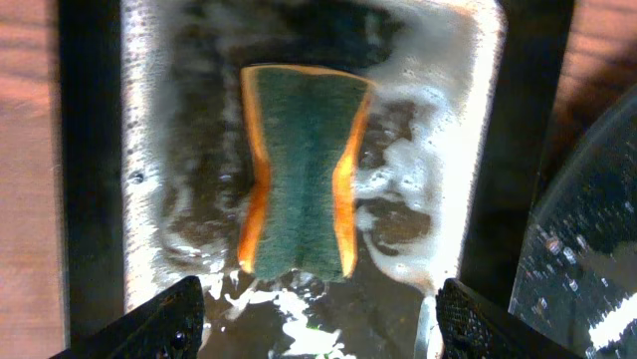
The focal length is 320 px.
The Euclidean distance from the gripper fingertips to the sponge at (306, 101) is seven centimetres.
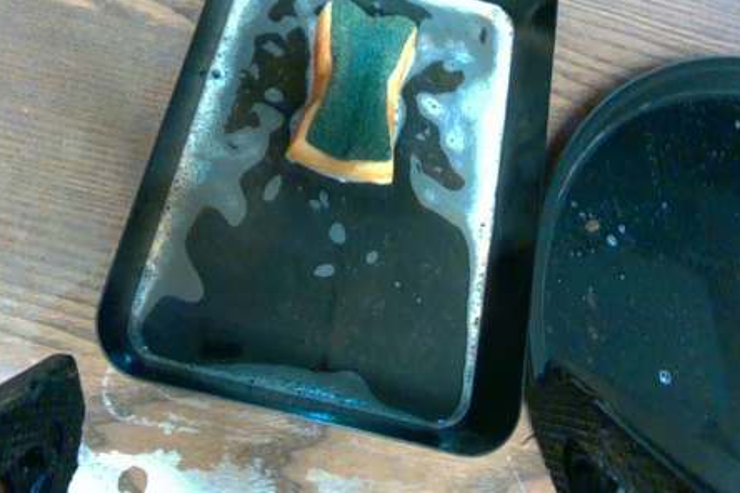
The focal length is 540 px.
The Euclidean distance from the gripper fingertips to the sponge at (365, 45) is twenty-two centimetres.
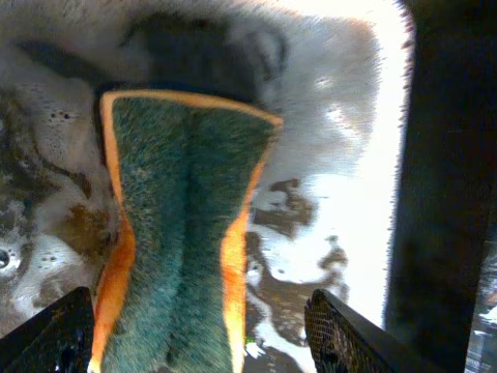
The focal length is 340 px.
The Euclidean distance from the gripper fingertips to the sponge at (187, 140) is five centimetres.
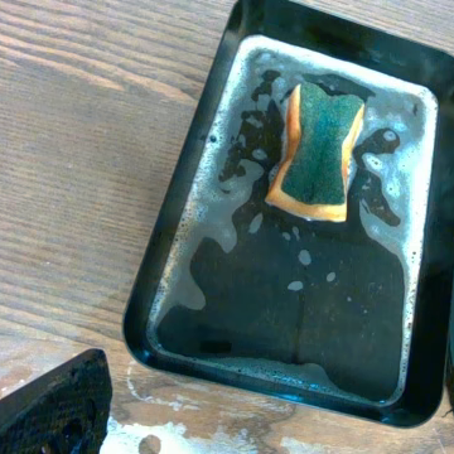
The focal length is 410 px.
The Euclidean distance from the gripper fingertips to the sponge at (324, 117) is twenty-two centimetres.
